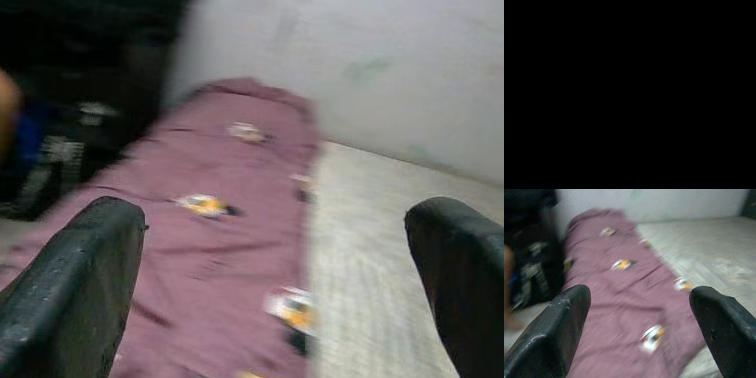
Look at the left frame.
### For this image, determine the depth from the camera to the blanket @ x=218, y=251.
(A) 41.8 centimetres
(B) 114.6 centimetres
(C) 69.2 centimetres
C

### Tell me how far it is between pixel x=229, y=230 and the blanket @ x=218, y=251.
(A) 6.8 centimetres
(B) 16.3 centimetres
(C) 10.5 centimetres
A

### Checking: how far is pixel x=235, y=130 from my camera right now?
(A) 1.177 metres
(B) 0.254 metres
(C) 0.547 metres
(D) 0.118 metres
A

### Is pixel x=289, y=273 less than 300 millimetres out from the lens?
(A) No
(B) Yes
A

